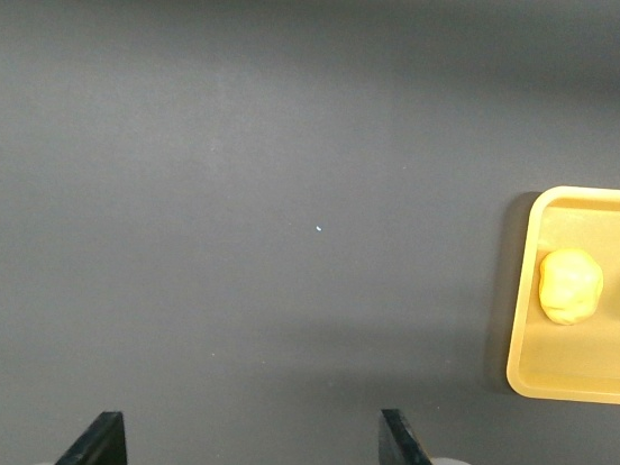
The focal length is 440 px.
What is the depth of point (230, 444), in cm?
58.8
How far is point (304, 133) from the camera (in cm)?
53.0
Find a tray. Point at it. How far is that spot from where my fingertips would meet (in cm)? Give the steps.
Where the fingertips would meet: at (253, 438), depth ≈ 16.4 cm
Tray: at (522, 359), depth ≈ 55.8 cm
Forward = object depth - fingertip depth = 55.8 - 16.4 = 39.4 cm
Right of the fingertips ≈ 32.2 cm
Down from the fingertips ≈ 4.8 cm
Straight-line distance = √(forward² + right² + down²) = √(39.4² + 32.2² + 4.8²) = 51.1 cm
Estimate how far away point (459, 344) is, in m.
0.561
